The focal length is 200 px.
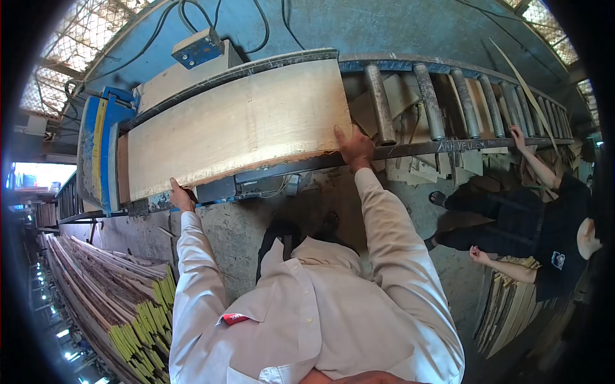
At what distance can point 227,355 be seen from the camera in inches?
6.95

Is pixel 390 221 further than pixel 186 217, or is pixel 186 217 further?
pixel 186 217

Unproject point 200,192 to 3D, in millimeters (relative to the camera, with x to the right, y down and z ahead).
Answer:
(-375, -5, 605)

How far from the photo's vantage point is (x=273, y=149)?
0.559 m

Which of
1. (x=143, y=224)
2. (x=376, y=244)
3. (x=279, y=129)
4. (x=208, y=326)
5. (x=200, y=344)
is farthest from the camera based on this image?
(x=143, y=224)

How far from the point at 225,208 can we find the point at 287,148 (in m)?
1.168

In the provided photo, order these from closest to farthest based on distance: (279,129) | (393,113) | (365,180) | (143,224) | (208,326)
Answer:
1. (208,326)
2. (365,180)
3. (279,129)
4. (393,113)
5. (143,224)

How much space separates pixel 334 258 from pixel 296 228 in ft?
2.899

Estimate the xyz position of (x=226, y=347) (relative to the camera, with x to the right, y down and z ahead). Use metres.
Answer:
(-0.114, 0.213, 0.191)

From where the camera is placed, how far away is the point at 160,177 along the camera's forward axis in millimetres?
588

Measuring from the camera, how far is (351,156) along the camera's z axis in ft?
1.649

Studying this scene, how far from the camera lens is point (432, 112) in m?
0.538

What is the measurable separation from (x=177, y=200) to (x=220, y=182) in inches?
6.58

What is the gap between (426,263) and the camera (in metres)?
0.311

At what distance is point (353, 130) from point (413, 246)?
13.78 inches

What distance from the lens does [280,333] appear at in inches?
8.43

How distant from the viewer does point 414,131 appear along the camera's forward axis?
117.1 centimetres

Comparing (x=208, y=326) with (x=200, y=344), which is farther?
(x=208, y=326)

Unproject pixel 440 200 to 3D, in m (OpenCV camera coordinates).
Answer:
(1.064, 0.055, 1.340)

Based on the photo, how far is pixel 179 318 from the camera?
0.243m

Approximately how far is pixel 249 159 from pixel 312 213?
0.928 metres

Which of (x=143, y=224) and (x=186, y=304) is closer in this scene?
(x=186, y=304)

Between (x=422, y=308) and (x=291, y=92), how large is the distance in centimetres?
63.1
